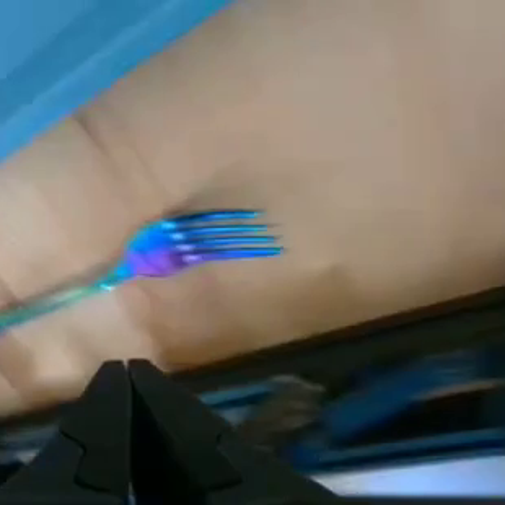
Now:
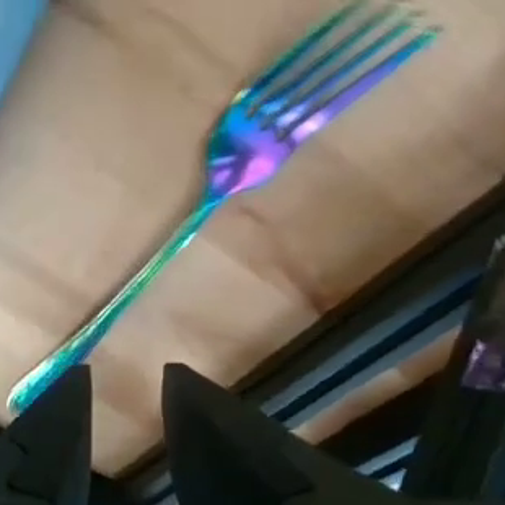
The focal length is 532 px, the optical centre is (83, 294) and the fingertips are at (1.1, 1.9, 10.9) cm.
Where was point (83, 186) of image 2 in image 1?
[41, 225]
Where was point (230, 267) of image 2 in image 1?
[120, 317]
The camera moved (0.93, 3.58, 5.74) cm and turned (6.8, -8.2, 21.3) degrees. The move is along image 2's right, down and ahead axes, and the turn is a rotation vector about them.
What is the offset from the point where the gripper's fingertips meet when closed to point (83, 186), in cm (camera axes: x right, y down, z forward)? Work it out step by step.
In image 1: (41, 225)
Lens distortion: small
With the camera's turn undone = (41, 225) rotated by (-6.8, 8.2, -21.3) degrees = (105, 293)
Parallax in y = 293 - 186 = 107 px
Pixels from centre = 293 - 294 = -1 px
Depth = (focal length * move down - pixels from centre * move ahead) / parallax = (532 * 3.58 - (-1) * 5.74) / 107 = (1904.56 - (-5.74)) / 107 = 1910.3 / 107 = 17.9 cm
Right of the camera = (x - centre x) * depth / focal length = (83 - 83) * 17.9 / 532 = 0.0 cm
Down from the camera = (y - centre y) * depth / focal length = (186 - 294) * 17.9 / 532 = -3.6 cm
Offset = (right, down, depth) - fingertips = (0.0, -3.6, 17.9) - (1.1, 1.9, 10.9) = (-1.1, -5.5, 7.0) cm
Between the fingers? no
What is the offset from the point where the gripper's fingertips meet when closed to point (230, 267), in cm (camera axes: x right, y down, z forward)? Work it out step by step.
In image 1: (120, 317)
Lens distortion: small
With the camera's turn undone = (120, 317) rotated by (-6.8, 8.2, -21.3) degrees = (215, 351)
Parallax in y = 351 - 267 = 84 px
Pixels from centre = 351 - 294 = 57 px
Depth = (focal length * move down - pixels from centre * move ahead) / parallax = (532 * 3.58 - 57 * 5.74) / 84 = (1904.56 - 327.18) / 84 = 1577.38 / 84 = 18.8 cm
Right of the camera = (x - centre x) * depth / focal length = (230 - 83) * 18.8 / 532 = 5.2 cm
Down from the camera = (y - centre y) * depth / focal length = (267 - 294) * 18.8 / 532 = -1.0 cm
Offset = (right, down, depth) - fingertips = (5.2, -1.0, 18.8) - (1.1, 1.9, 10.9) = (4.1, -2.9, 7.9) cm
Between the fingers? no
